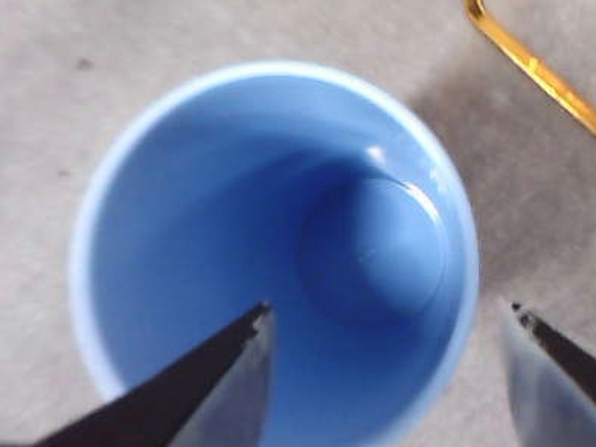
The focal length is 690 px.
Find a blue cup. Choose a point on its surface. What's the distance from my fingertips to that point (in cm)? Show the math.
Where the fingertips would meet: pixel (398, 321), depth ≈ 13.4 cm
Blue cup: pixel (276, 182), depth ≈ 20.3 cm
Ahead = object depth - fingertip depth = 20.3 - 13.4 = 6.9 cm
Right of the fingertips ≈ -3.6 cm
Down from the fingertips ≈ -2.8 cm
Straight-line distance = √(ahead² + right² + down²) = √(6.9² + (-3.6)² + (-2.8)²) = 8.3 cm
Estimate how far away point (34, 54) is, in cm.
26.5
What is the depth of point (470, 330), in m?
0.119
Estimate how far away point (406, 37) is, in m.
0.244
